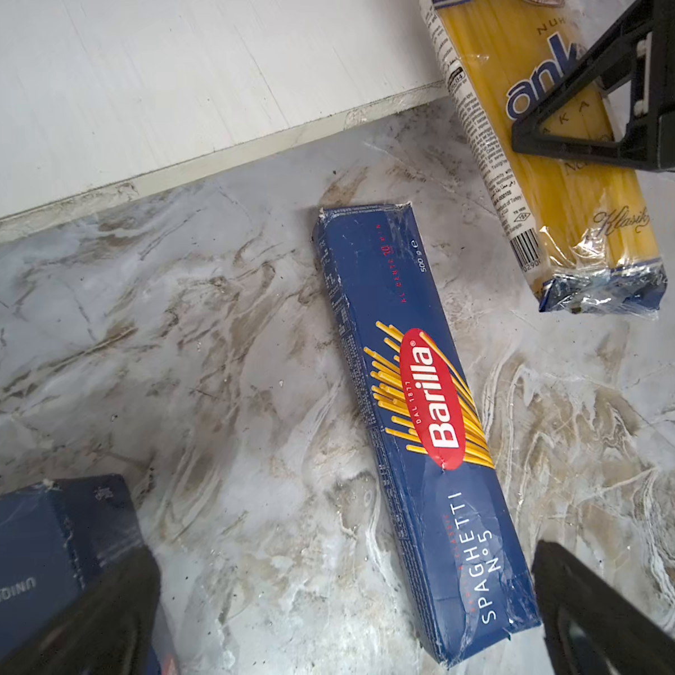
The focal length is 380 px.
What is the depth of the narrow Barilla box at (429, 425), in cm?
23.8
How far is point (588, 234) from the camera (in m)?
0.202
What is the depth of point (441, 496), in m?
0.220
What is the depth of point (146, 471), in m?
0.227
